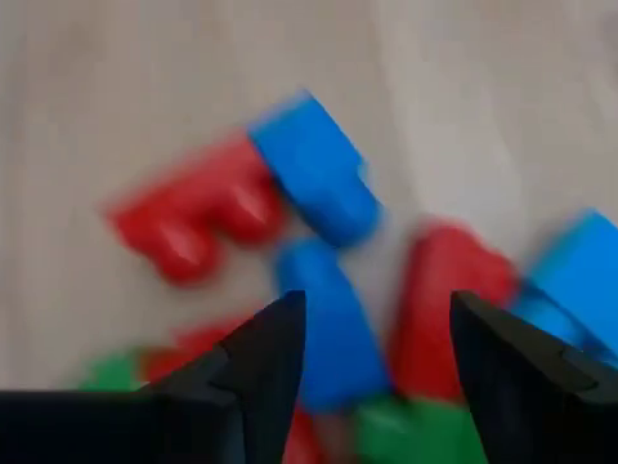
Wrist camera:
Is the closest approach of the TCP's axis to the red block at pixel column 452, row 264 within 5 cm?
yes
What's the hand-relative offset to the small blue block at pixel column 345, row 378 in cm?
0.8 cm left, 4.2 cm down, 2.2 cm forward
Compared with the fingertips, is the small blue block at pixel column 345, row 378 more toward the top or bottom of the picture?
bottom
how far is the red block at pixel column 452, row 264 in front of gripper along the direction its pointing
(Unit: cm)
around 4.5 cm
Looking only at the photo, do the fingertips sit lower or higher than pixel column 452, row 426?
higher
